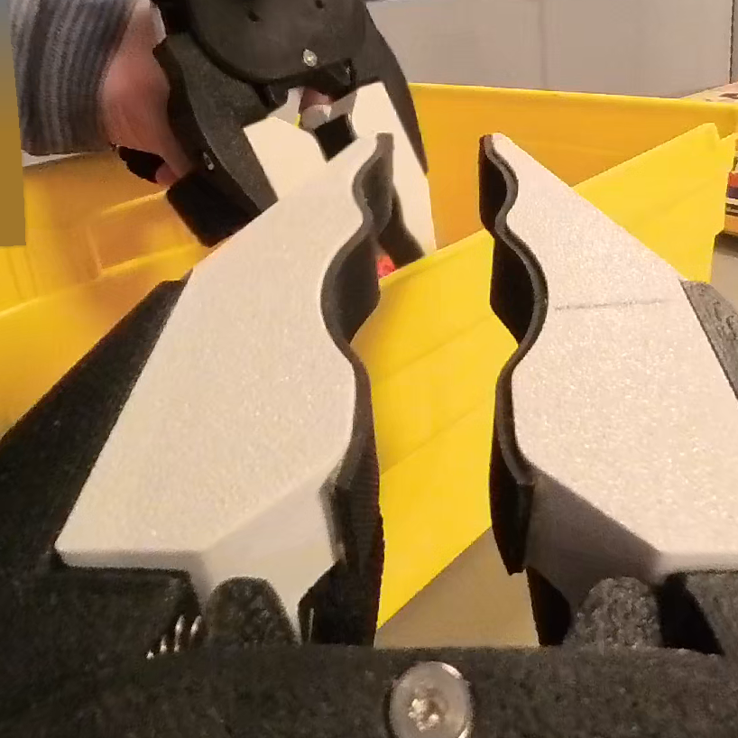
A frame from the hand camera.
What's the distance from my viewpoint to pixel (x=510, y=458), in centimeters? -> Pixel (x=510, y=458) sits about 7.6 cm away.
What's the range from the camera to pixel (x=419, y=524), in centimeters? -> 20.8 cm or so.
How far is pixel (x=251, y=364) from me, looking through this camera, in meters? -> 0.087 m, roughly.
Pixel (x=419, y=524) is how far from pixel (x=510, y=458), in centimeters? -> Roughly 13.5 cm.
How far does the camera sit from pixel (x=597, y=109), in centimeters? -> 30.3 cm.
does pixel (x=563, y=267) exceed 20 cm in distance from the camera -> Nope.
